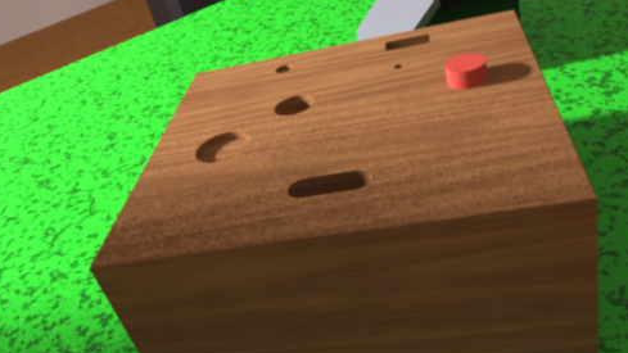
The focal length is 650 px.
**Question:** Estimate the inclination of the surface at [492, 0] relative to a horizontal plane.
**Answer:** 90°

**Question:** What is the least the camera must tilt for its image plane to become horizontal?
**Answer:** 58°

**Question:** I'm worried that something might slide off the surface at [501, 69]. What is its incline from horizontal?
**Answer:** 0°

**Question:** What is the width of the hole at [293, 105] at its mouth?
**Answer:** 2 centimeters

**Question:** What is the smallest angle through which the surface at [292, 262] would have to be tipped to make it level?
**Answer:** 90°

